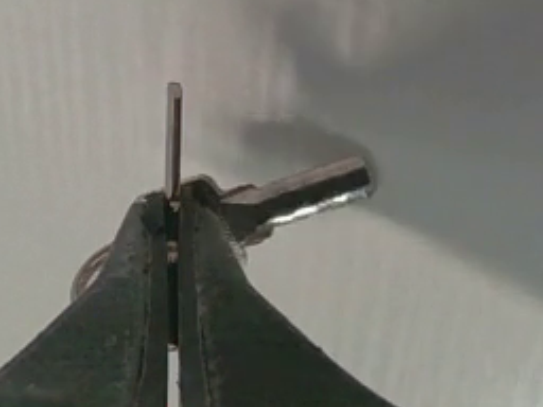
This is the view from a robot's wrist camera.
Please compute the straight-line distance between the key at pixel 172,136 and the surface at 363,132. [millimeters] The key at pixel 172,136 and the surface at 363,132 are 38 mm apart.
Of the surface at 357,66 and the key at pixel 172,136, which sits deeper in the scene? Ranking the surface at 357,66 and the key at pixel 172,136 by depth, the farther comes out as the key at pixel 172,136.
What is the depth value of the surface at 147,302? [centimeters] Measured from the camera, the surface at 147,302 is 10.0 cm away.
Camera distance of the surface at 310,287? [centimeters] The range from the camera to the surface at 310,287 is 16.6 cm.
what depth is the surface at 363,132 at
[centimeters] The estimated depth of the surface at 363,132 from the camera is 14.5 cm.
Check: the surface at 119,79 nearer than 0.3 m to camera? Yes
